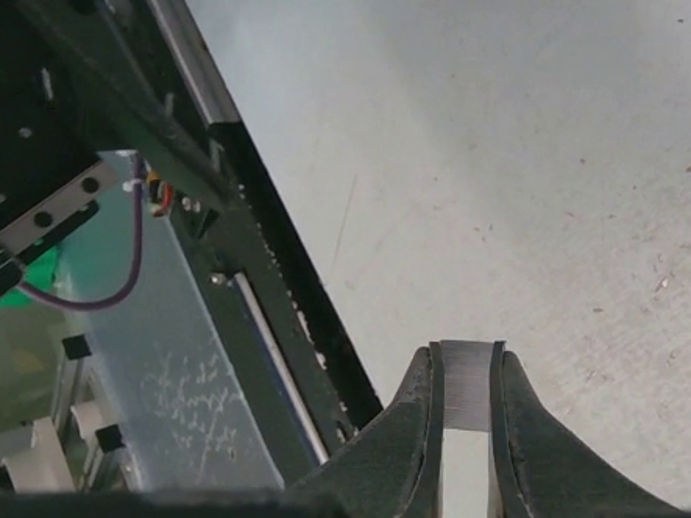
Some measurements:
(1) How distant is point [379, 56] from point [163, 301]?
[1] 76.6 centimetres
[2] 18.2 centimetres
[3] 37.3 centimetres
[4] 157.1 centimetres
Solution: [3] 37.3 centimetres
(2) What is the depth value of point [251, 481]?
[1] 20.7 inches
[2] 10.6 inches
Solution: [1] 20.7 inches
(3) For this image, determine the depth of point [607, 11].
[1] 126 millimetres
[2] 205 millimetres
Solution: [2] 205 millimetres
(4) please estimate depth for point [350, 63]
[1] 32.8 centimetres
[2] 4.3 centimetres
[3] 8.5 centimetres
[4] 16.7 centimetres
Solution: [1] 32.8 centimetres
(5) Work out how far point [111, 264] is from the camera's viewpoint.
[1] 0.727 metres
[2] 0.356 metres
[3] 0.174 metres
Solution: [1] 0.727 metres
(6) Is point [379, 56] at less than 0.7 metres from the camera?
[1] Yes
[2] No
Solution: [1] Yes
